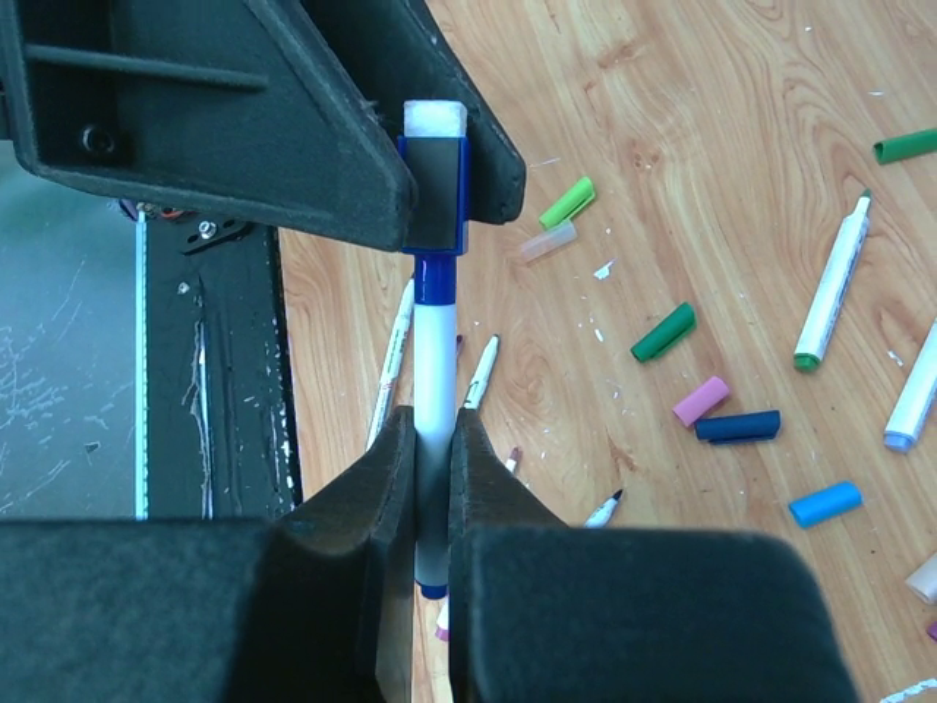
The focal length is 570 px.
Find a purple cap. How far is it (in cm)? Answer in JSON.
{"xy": [713, 391], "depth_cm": 30.6}
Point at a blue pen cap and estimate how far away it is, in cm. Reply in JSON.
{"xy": [838, 498], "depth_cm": 27.4}
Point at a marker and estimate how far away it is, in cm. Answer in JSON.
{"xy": [846, 248], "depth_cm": 30.8}
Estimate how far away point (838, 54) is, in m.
0.352
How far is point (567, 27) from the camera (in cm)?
42.4
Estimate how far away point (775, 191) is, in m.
0.339
